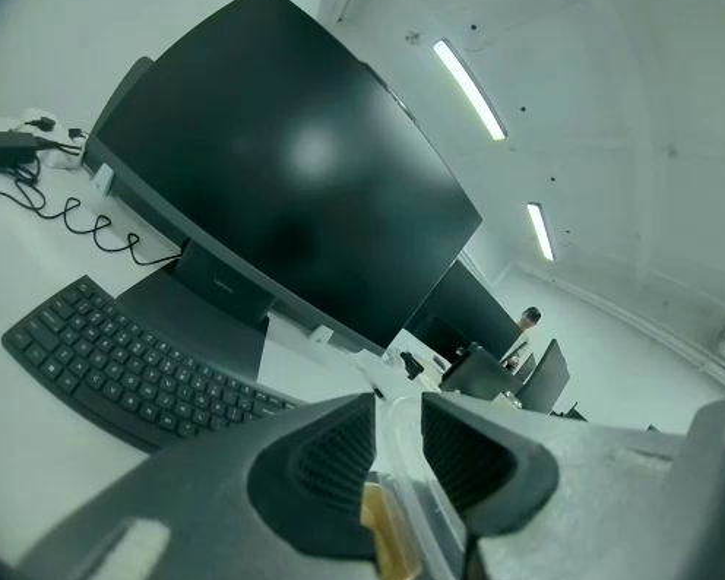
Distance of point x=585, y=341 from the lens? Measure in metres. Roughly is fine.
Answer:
Roughly 2.24 m.
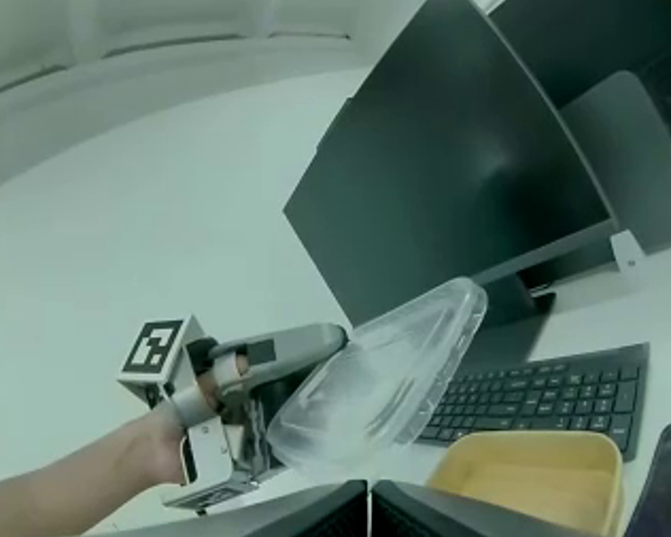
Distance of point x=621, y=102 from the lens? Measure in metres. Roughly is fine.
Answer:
Roughly 0.29 m.
